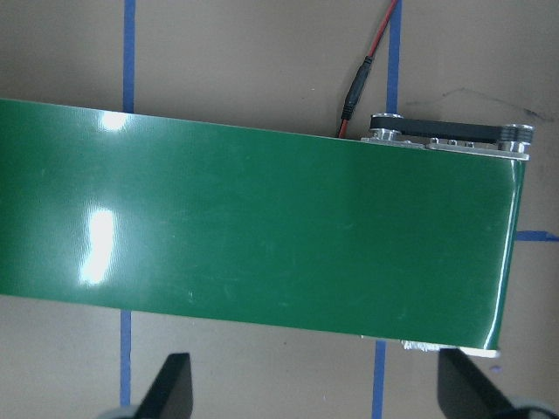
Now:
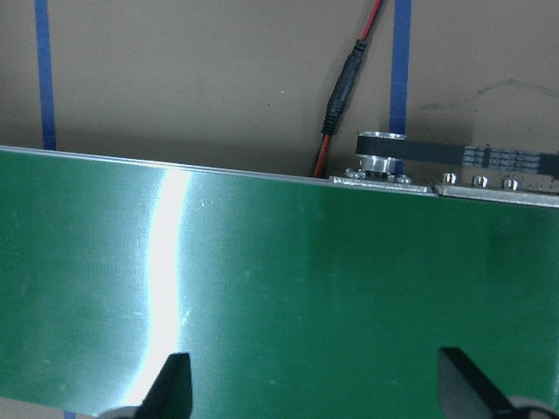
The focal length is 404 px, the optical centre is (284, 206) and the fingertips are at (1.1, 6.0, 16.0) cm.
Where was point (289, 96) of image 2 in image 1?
[317, 92]
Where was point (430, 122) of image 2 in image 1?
[412, 114]
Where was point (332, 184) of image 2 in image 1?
[361, 141]
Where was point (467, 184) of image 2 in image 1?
[446, 143]
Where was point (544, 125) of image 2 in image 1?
[483, 118]
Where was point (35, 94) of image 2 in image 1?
[119, 80]
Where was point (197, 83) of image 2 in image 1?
[250, 79]
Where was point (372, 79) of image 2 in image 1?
[375, 84]
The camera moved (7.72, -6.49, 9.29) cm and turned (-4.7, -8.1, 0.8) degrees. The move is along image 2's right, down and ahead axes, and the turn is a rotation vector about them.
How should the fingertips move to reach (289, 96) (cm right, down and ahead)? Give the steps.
Same point in image 1: (317, 92)
Lens distortion: small
With the camera's turn undone = (317, 92) rotated by (4.7, 8.1, -0.8) degrees = (375, 51)
Shift in x = 375 - 289 = 86 px
Pixels from centre = 375 - 284 = 91 px
Depth = (focal length * move right - pixels from centre * move ahead) / shift = (404 * 7.72 - 91 * 9.29) / 86 = (3118.88 - 845.39) / 86 = 2273.49 / 86 = 26.4 cm
Right of the camera = (x - centre x) * depth / focal length = (289 - 284) * 26.4 / 404 = 0.3 cm
Down from the camera = (y - centre y) * depth / focal length = (96 - 206) * 26.4 / 404 = -7.2 cm
Offset = (right, down, depth) - fingertips = (0.3, -7.2, 26.4) - (1.1, 6.0, 16.0) = (-0.8, -13.2, 10.4) cm
Between the fingers? no
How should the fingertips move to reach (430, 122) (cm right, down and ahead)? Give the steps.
Same point in image 1: (412, 114)
Lens distortion: small
With the camera's turn undone = (412, 114) rotated by (4.7, 8.1, -0.8) degrees = (481, 69)
Shift in y = 69 - 122 = -53 px
Pixels from centre = 69 - 206 = -137 px
Depth = (focal length * move down - pixels from centre * move ahead) / shift = (404 * (-6.49) - (-137) * 9.29) / (-53) = (-2621.96 - (-1272.73)) / (-53) = -1349.23 / (-53) = 25.5 cm
Right of the camera = (x - centre x) * depth / focal length = (430 - 284) * 25.5 / 404 = 9.2 cm
Down from the camera = (y - centre y) * depth / focal length = (122 - 206) * 25.5 / 404 = -5.3 cm
Offset = (right, down, depth) - fingertips = (9.2, -5.3, 25.5) - (1.1, 6.0, 16.0) = (8.1, -11.3, 9.5) cm
Between the fingers? no
